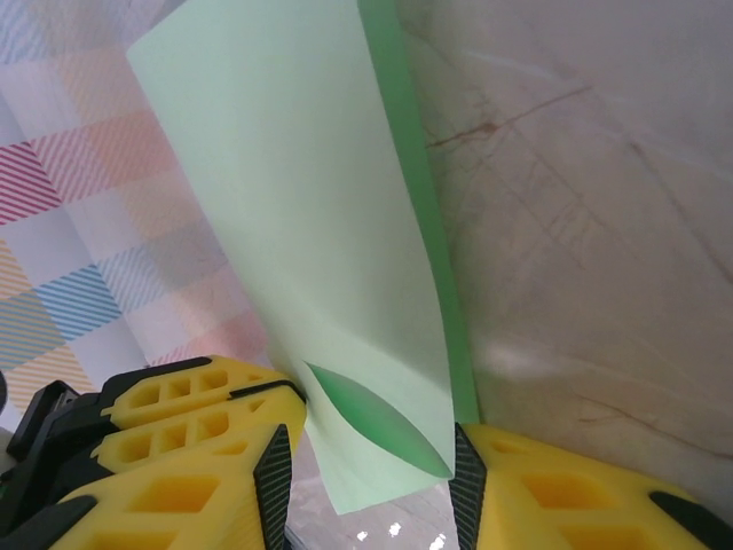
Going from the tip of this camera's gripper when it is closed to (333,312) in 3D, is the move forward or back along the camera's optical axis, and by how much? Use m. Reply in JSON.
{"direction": "forward", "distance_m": 0.026}

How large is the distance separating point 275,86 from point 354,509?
15.0cm

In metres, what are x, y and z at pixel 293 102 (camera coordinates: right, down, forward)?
(-0.013, -0.034, 0.089)

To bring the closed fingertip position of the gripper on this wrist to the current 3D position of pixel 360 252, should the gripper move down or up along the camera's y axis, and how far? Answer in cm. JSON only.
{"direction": "up", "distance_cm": 4.0}

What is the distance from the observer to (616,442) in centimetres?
7.0

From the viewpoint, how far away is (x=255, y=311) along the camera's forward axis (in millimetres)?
171

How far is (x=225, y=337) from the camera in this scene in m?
0.228

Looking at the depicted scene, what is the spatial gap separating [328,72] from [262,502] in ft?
0.242

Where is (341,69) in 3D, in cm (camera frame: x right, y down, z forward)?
(-0.3, -3.5, 7.6)

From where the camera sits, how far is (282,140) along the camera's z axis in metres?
0.098

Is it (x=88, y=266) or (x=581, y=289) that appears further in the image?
(x=88, y=266)

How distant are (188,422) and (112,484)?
0.271 feet

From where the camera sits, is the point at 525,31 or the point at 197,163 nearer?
the point at 525,31

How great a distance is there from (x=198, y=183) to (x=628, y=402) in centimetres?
13.8

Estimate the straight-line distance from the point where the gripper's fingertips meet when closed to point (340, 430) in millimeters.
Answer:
59

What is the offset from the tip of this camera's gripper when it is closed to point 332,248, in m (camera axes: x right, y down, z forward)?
(-0.008, -0.042, 0.012)

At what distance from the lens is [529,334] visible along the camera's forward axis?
0.074 m

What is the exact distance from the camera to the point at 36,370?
60.2cm

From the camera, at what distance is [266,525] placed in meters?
0.076

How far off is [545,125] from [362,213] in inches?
1.63

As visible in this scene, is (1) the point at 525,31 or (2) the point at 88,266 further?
(2) the point at 88,266

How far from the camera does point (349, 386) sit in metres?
0.131

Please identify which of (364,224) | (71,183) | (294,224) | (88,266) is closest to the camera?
(364,224)

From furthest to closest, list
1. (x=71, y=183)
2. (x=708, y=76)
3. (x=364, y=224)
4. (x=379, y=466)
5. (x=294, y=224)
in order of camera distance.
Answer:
(x=71, y=183), (x=379, y=466), (x=294, y=224), (x=364, y=224), (x=708, y=76)

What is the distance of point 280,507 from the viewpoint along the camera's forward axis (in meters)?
0.087

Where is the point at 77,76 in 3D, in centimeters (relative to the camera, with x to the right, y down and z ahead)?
(-13.9, -9.8, 21.8)
